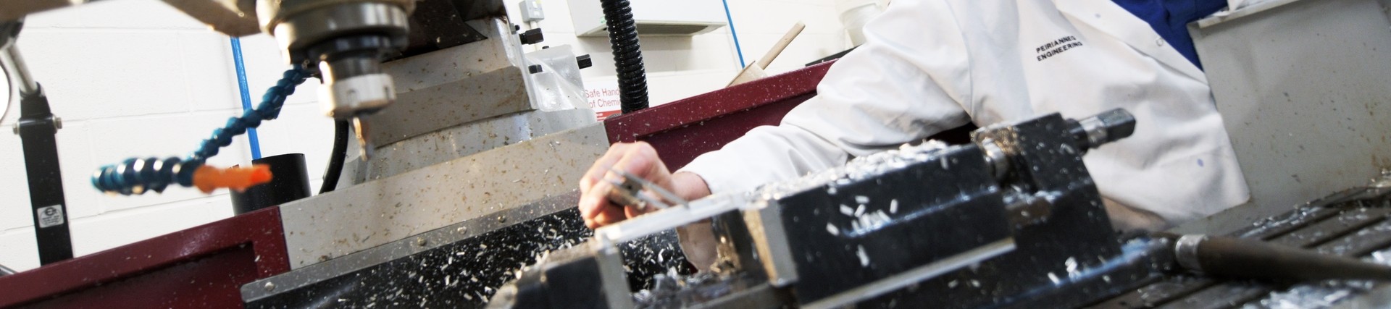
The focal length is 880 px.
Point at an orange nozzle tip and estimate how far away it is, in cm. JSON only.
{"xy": [230, 177], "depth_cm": 72.9}
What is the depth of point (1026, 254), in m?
0.69
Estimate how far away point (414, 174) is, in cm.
107.8
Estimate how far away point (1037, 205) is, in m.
0.69
